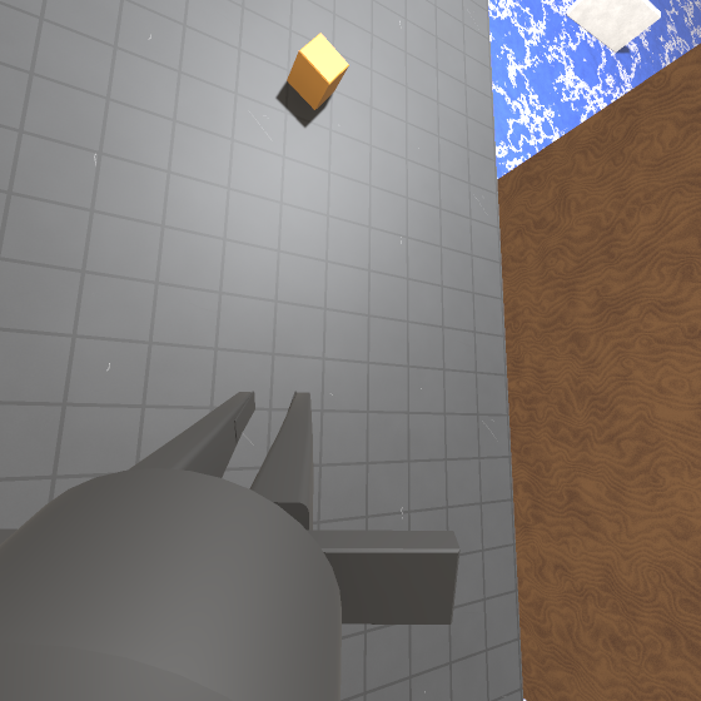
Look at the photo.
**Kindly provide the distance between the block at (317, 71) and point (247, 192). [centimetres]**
9.7 cm

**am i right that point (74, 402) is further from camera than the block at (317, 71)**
nope

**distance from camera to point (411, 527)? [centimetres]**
27.5 cm

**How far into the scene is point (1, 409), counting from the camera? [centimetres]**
18.1 cm

